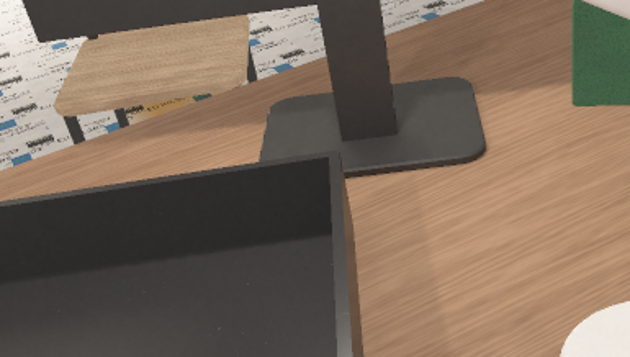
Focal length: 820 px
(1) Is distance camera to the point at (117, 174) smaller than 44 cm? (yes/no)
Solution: no
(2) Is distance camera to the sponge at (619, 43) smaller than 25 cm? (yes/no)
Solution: no
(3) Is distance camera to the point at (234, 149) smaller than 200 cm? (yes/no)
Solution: yes
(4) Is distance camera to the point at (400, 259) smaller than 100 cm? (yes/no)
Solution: yes
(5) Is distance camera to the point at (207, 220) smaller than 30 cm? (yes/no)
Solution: no
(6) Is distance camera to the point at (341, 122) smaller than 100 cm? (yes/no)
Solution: yes
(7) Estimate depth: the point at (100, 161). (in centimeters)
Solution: 88.9 cm or so.
